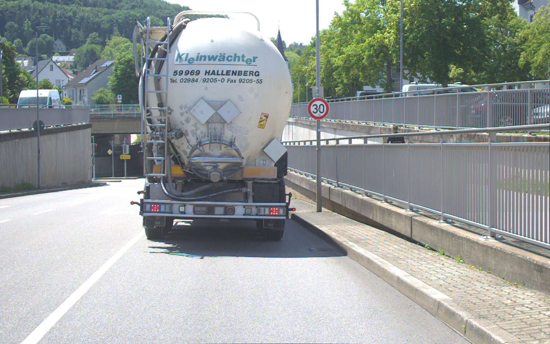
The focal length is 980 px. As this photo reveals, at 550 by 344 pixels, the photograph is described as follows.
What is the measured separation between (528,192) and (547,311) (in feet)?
7.37

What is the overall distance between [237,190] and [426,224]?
3.16m

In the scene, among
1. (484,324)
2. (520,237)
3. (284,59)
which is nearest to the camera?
(484,324)

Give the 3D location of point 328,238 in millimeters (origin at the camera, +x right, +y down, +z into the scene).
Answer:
(1071, 1345, 19088)

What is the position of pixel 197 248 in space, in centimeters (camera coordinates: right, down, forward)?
(-126, 133, 1629)

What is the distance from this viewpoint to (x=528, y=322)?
7.98 meters

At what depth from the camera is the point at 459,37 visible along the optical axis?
39048 mm

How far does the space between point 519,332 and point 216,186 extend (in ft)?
28.2

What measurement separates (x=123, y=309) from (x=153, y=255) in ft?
17.8

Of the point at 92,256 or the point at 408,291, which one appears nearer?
the point at 408,291

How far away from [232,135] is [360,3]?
4098 centimetres

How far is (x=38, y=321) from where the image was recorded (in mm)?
8865

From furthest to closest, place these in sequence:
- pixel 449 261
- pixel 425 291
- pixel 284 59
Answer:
pixel 284 59
pixel 449 261
pixel 425 291

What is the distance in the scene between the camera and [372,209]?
2017cm

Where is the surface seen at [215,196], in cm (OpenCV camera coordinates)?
(-91, 43, 1540)

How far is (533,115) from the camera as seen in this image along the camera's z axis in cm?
2386

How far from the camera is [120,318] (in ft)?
29.7

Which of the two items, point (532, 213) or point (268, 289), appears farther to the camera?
point (268, 289)

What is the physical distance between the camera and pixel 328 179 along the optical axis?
3068 cm

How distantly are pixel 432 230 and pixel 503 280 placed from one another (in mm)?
3667

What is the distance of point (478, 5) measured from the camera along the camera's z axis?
38.9 metres

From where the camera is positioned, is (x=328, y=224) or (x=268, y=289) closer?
(x=268, y=289)

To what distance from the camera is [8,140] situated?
139 feet
